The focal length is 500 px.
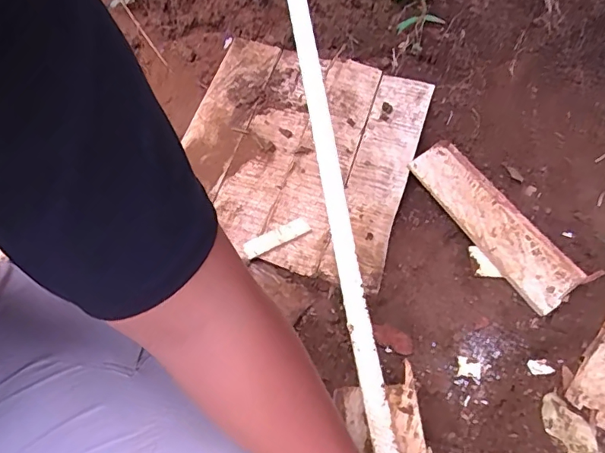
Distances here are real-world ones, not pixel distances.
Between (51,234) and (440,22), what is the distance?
74.5cm

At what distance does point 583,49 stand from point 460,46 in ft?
0.60

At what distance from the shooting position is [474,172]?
2.433 ft

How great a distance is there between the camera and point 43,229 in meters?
0.28

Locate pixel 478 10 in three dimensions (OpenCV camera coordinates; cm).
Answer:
(28.7, -35.3, 81.2)

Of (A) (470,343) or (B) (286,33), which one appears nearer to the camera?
(A) (470,343)

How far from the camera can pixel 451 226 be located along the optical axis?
0.73m

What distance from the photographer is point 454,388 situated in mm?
595

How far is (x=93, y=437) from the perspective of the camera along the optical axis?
39.2 cm

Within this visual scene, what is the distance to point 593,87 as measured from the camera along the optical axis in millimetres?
782

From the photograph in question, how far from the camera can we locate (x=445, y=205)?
0.73 metres

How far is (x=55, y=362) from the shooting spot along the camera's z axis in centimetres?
40.7

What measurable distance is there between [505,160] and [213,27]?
0.57m

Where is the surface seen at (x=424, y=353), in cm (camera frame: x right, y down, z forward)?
(15.3, 16.0, 62.5)

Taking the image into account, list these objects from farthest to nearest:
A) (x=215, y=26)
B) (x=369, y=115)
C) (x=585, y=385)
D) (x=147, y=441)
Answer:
(x=215, y=26)
(x=369, y=115)
(x=585, y=385)
(x=147, y=441)

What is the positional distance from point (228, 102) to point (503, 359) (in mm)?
570

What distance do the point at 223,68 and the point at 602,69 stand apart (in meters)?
0.61

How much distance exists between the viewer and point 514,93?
2.634 ft

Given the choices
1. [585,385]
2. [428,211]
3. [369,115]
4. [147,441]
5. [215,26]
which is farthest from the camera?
[215,26]

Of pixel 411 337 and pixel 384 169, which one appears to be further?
pixel 384 169

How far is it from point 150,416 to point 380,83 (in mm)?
653

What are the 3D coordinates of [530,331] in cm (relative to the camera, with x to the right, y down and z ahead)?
(29.4, 13.6, 64.0)

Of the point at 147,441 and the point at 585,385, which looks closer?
the point at 147,441
